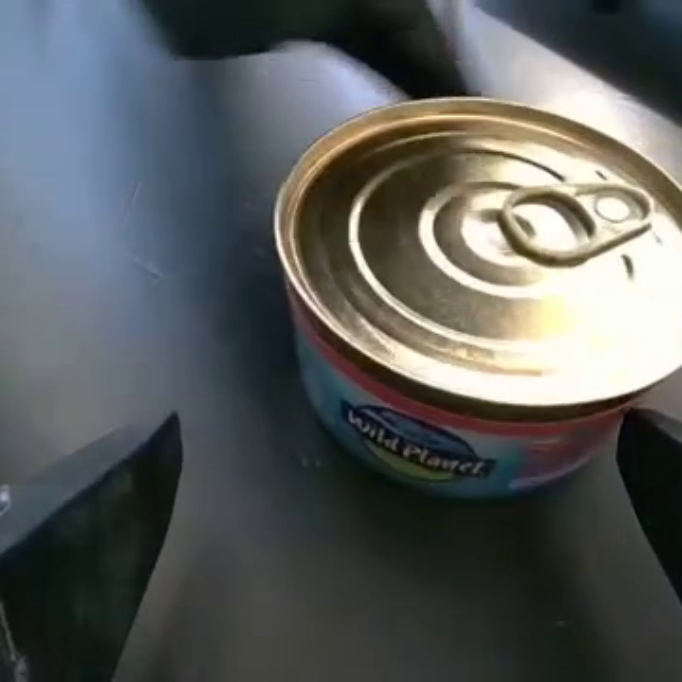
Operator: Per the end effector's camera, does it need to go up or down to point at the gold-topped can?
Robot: Up
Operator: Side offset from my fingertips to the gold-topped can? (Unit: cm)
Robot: Right: 1.5 cm
